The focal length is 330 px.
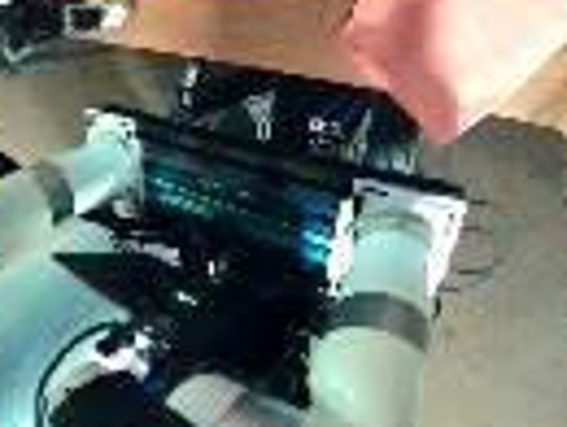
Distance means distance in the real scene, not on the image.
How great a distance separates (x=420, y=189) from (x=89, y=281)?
44.5cm

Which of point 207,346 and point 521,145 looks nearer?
point 207,346

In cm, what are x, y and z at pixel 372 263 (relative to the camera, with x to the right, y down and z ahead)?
(8.8, 5.2, 33.3)

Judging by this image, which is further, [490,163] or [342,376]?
[490,163]

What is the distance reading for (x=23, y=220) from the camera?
0.362 m

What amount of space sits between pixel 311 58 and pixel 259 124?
0.554m

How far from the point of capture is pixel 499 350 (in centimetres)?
127.1

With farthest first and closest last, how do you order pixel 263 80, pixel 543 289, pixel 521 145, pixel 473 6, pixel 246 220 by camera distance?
1. pixel 543 289
2. pixel 521 145
3. pixel 263 80
4. pixel 246 220
5. pixel 473 6

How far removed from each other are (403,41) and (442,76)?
0.149 feet

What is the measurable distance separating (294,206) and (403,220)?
138 mm

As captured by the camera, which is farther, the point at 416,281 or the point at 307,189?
the point at 307,189

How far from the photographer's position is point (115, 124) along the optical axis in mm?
487

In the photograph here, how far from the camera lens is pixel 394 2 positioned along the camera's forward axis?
0.226 m

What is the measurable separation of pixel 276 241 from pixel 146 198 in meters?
0.242

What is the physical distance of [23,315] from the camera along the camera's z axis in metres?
0.694

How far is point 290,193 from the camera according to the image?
42.8cm

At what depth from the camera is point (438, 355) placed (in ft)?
4.587

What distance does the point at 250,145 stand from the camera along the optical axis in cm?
43.2

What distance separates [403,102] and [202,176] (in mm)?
307

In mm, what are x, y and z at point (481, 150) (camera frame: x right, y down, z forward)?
(617, -159, 925)

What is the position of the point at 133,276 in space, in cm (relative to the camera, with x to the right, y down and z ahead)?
(-23.9, 11.3, 52.0)

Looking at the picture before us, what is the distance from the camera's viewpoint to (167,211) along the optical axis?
540 mm

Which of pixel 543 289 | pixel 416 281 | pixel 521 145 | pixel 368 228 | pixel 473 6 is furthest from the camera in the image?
pixel 543 289
